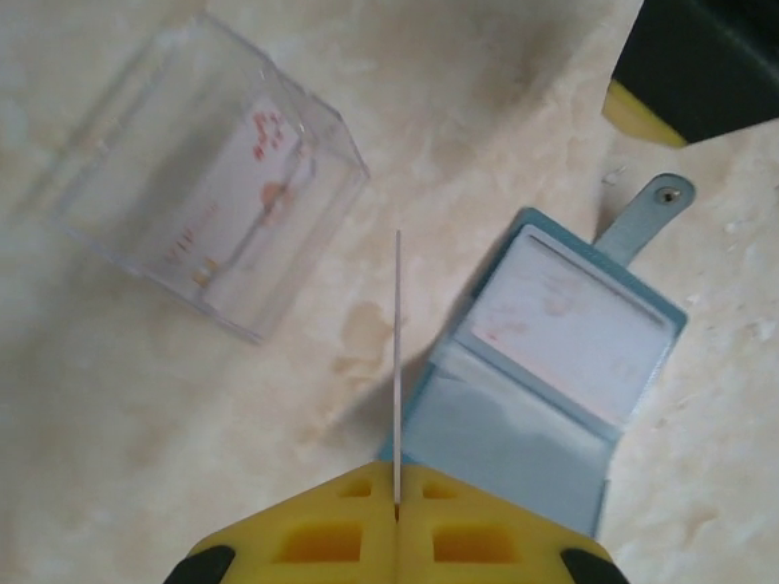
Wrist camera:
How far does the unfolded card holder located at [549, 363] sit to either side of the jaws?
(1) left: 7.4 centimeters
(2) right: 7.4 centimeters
2
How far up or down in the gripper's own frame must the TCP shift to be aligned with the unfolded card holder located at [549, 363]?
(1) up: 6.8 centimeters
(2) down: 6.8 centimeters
2
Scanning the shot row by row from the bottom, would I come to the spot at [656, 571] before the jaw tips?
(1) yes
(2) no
1
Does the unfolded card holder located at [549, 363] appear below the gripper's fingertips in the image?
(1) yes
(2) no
2
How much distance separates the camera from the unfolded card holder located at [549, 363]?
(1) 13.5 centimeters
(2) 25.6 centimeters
2
